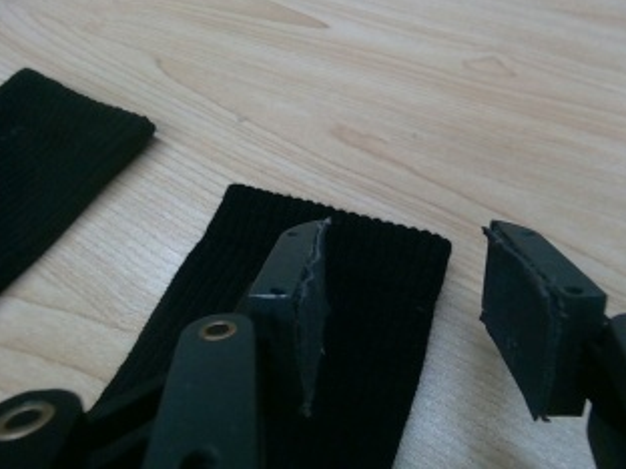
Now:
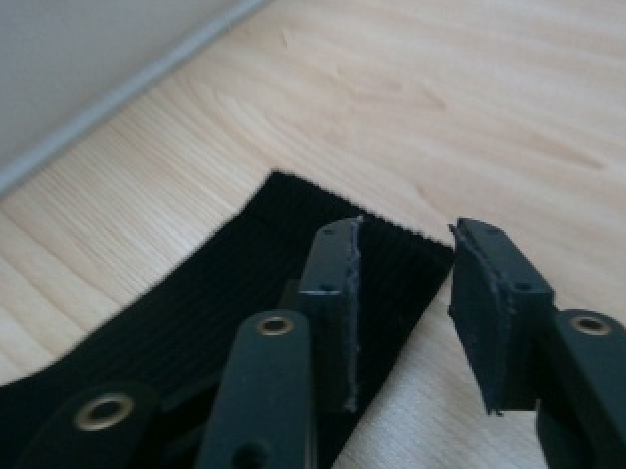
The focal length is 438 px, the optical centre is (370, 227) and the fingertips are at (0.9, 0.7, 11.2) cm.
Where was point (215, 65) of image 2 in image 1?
out of view
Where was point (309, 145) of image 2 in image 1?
[67, 34]
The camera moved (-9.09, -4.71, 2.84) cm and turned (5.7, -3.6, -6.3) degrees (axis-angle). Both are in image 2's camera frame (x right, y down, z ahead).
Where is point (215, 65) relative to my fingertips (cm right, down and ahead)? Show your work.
In image 1: out of view, so can't triangulate
Depth by eye ≈ 22.9 cm
Right of the camera ≈ -8.2 cm
Down from the camera ≈ -8.6 cm
From the fingertips = (right, down, depth) - fingertips = (-8.2, -8.6, 22.9) - (0.9, 0.7, 11.2) = (-9.1, -9.3, 11.7) cm
Would closing now pinch that exact spot? no
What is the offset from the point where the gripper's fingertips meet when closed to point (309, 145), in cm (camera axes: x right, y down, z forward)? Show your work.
In image 1: (67, 34)
Lens distortion: small
With the camera's turn undone = (67, 34) rotated by (-5.7, 3.6, 6.3) degrees = (135, 62)
Disparity in x = 135 - 309 = -174 px
Pixels from centre = 135 - 370 = -235 px
Depth = (focal length × move right - pixels from centre × move ahead) / disparity = (438 × (-9.09) - (-235) × 2.84) / (-174) = (-3981.42 - (-667.4)) / (-174) = -3314.02 / (-174) = 19.0 cm
Right of the camera = (x - centre x) × depth / focal length = (309 - 370) × 19.0 / 438 = -2.6 cm
Down from the camera = (y - centre y) × depth / focal length = (145 - 227) × 19.0 / 438 = -3.6 cm
From the fingertips = (right, down, depth) - fingertips = (-2.6, -3.6, 19.0) - (0.9, 0.7, 11.2) = (-3.5, -4.3, 7.8) cm
Would closing now pinch that exact spot? no
